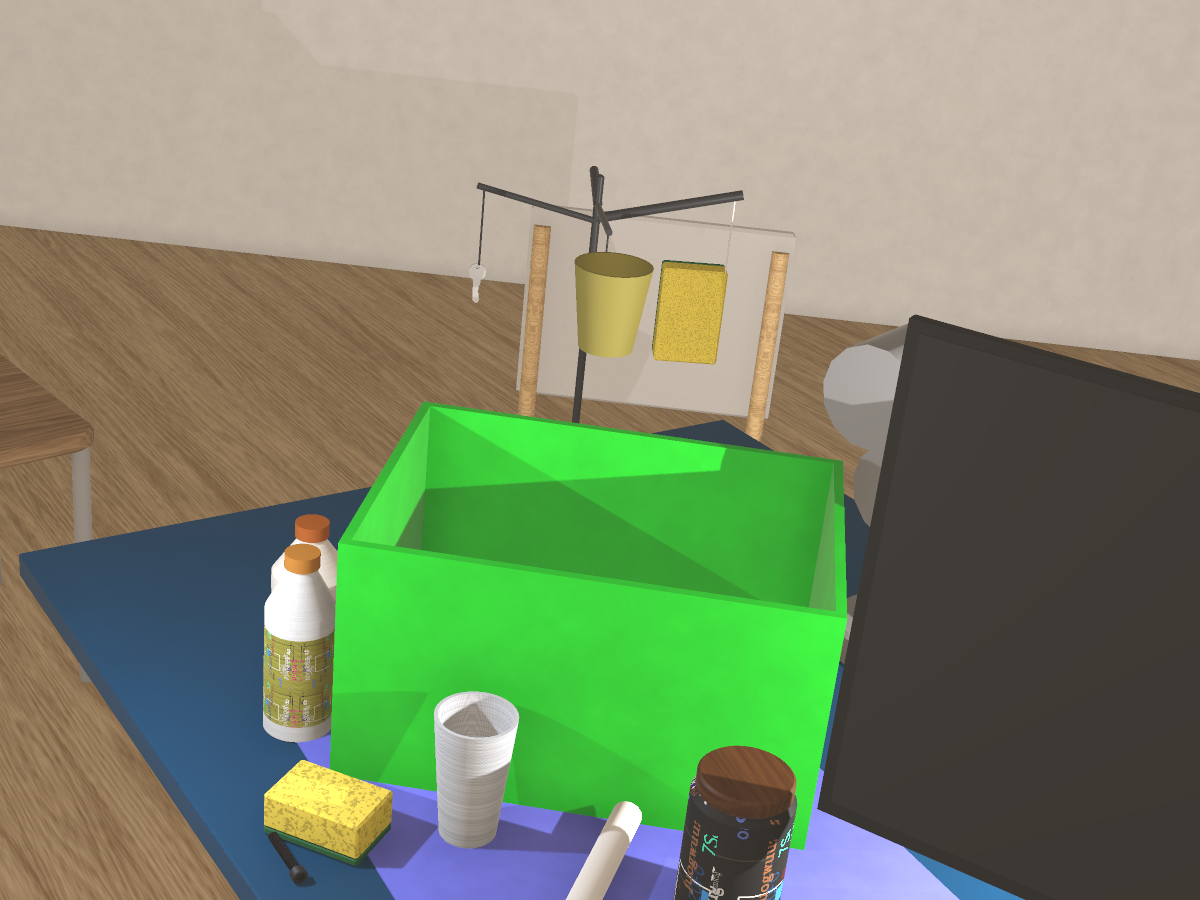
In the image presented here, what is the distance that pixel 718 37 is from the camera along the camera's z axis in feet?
14.873

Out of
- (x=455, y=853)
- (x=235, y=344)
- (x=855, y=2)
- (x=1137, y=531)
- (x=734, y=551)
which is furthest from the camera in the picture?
(x=855, y=2)

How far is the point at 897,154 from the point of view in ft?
15.215

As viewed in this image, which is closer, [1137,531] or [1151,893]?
[1137,531]

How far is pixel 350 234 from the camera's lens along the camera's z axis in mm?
4827

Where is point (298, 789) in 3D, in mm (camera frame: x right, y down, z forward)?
(-238, 268, 1285)

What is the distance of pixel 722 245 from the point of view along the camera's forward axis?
101.71 inches

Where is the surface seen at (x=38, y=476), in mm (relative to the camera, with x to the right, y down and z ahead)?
(-1176, 56, 3415)

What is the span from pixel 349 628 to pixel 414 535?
0.257 metres

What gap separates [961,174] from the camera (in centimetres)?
465.0

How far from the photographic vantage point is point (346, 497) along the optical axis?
184.3cm

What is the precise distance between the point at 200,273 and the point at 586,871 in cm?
368.8

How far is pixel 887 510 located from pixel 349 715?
512mm

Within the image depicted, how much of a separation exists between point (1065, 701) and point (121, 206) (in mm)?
4251

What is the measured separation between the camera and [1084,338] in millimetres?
4828

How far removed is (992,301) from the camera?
15.741 feet

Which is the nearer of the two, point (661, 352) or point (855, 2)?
point (661, 352)
